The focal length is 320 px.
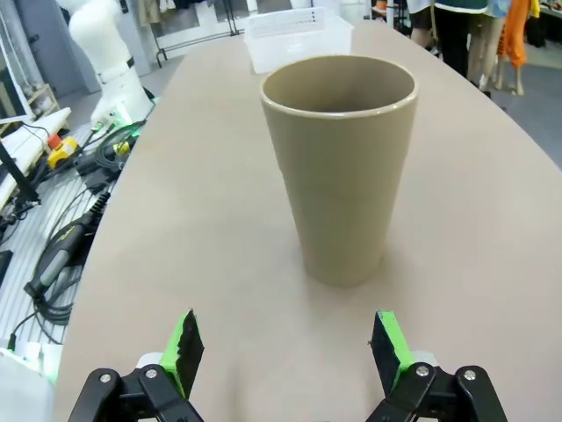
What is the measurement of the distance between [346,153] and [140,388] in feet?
0.44

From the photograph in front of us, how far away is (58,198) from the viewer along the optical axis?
0.67 m

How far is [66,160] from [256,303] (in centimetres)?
75.7

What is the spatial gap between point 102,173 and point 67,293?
12.49 inches

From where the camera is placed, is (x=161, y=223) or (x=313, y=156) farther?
(x=161, y=223)

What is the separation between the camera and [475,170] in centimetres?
32.0

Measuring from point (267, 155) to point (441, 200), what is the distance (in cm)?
21.0

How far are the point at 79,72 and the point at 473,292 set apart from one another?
5.10 meters

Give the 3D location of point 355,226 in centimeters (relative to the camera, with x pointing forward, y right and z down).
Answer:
(19.5, 4.5, 0.2)

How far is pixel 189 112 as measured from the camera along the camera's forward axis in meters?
0.51

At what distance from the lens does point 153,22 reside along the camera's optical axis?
3.01m

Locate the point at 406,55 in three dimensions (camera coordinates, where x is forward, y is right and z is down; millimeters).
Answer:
(576, 262, -352)

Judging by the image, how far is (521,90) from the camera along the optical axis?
6.787 feet

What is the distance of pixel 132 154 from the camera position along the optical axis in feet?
1.47

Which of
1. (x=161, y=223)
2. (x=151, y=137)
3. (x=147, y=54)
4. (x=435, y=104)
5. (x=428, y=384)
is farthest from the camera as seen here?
(x=147, y=54)

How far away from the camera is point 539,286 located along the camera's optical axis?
0.700ft

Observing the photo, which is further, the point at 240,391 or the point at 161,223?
the point at 161,223

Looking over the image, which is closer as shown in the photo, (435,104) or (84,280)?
(84,280)

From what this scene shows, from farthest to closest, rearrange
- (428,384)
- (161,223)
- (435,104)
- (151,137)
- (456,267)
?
(151,137), (435,104), (161,223), (456,267), (428,384)

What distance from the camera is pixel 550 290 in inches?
8.16

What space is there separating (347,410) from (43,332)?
0.51 metres

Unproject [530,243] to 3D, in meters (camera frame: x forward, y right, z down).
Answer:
(0.244, 0.242, 0.020)

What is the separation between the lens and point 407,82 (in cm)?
16.3
